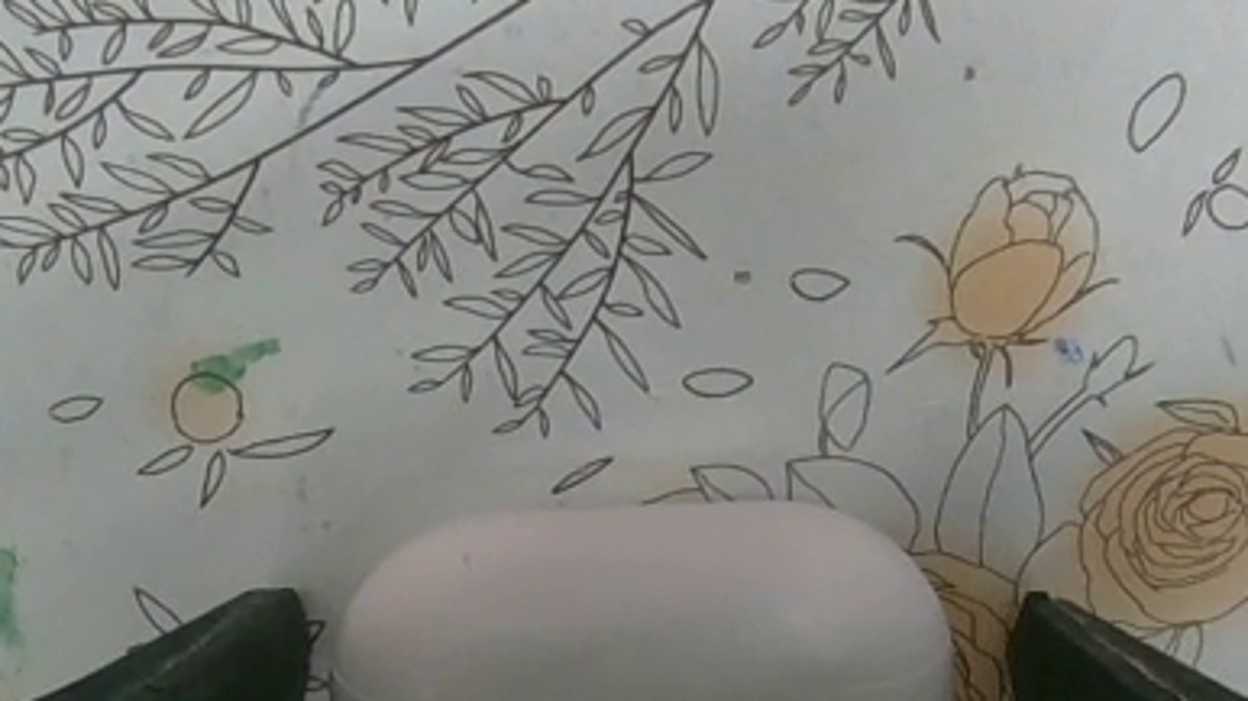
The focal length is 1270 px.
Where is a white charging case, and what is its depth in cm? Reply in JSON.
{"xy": [635, 673], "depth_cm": 13.0}
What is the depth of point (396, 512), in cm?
14.7
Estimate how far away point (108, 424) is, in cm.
14.2
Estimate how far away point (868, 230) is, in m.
0.137
